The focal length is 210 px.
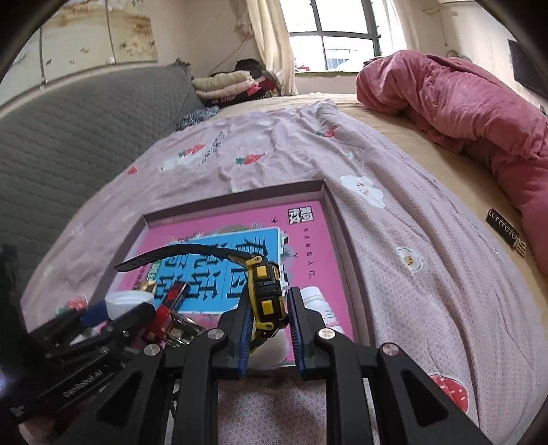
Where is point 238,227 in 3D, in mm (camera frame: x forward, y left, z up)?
(277, 45, 16)

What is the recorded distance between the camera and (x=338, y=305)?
0.168 meters

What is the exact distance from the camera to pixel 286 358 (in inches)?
5.43

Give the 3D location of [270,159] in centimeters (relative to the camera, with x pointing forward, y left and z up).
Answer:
(43.6, 0.4, 17.6)

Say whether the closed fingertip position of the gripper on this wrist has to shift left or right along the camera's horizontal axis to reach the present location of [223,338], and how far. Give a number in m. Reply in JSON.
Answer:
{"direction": "left", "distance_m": 0.020}

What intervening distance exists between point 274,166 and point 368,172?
185 millimetres

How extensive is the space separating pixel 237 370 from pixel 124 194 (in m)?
0.596

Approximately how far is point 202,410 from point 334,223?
0.220m

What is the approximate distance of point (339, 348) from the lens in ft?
0.223

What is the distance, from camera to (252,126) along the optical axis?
2.103 ft

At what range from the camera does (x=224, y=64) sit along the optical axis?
186.7cm

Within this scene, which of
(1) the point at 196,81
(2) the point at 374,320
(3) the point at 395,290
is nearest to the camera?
(2) the point at 374,320

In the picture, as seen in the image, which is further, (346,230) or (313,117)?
(313,117)

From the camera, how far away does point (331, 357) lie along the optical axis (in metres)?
0.067

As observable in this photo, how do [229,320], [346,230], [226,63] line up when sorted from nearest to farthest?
[229,320] < [346,230] < [226,63]

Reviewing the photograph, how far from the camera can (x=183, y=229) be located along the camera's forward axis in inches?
11.81

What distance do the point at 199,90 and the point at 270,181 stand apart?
1731mm

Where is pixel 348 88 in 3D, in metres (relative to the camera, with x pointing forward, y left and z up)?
(2.108, -1.010, 1.997)

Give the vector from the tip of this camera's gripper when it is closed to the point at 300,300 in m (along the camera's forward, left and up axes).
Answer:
(-0.026, -0.013, 0.005)

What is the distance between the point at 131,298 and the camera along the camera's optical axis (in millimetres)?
154

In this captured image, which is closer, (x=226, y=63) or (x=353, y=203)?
(x=353, y=203)

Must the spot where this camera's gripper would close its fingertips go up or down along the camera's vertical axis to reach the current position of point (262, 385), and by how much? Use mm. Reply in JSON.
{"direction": "down", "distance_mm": 78}

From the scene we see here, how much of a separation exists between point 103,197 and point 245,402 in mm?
689

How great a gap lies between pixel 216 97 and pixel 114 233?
168.9 cm

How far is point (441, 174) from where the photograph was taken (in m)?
0.323

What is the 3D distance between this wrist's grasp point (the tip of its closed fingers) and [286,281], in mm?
72

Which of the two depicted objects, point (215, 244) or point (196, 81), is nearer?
point (215, 244)
